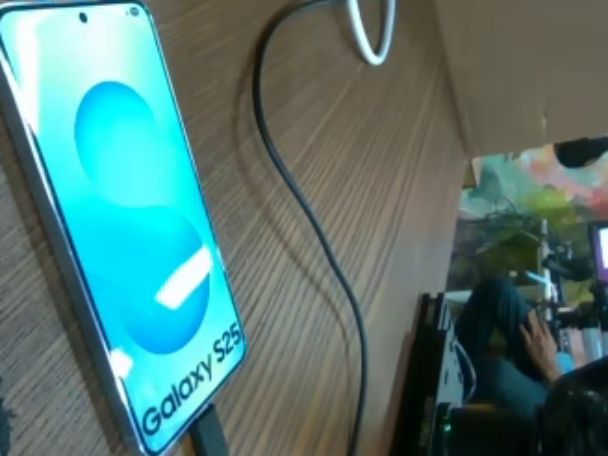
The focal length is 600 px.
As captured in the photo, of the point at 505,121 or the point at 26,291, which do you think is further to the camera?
the point at 505,121

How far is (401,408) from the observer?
0.448 metres

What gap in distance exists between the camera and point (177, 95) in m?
0.238

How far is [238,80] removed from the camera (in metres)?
0.284

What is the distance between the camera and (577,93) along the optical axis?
2.617 ft

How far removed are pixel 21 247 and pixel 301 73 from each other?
22.6 centimetres

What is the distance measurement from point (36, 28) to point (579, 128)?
0.802 meters

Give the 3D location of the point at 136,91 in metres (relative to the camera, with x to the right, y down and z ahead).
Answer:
(-0.057, -0.046, 0.202)

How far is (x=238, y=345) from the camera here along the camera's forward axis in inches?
9.54

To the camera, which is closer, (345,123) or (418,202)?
(345,123)

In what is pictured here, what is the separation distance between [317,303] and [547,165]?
2271 millimetres

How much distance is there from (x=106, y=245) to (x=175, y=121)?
0.059 metres

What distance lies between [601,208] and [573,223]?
129 millimetres

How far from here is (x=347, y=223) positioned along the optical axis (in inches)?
15.61

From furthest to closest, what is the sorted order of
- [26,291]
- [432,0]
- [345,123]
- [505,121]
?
[505,121] → [432,0] → [345,123] → [26,291]

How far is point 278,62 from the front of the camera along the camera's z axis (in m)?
0.328

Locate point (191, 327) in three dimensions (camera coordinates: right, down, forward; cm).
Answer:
(-4.0, 3.5, 21.7)

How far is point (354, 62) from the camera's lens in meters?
0.447

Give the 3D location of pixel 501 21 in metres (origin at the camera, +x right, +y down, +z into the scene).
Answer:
(0.257, -0.270, 0.774)

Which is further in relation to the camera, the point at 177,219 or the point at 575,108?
the point at 575,108

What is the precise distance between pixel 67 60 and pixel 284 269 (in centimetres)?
16.1

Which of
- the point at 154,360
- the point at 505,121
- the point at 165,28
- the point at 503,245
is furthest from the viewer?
the point at 503,245

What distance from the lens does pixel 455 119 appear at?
814 millimetres
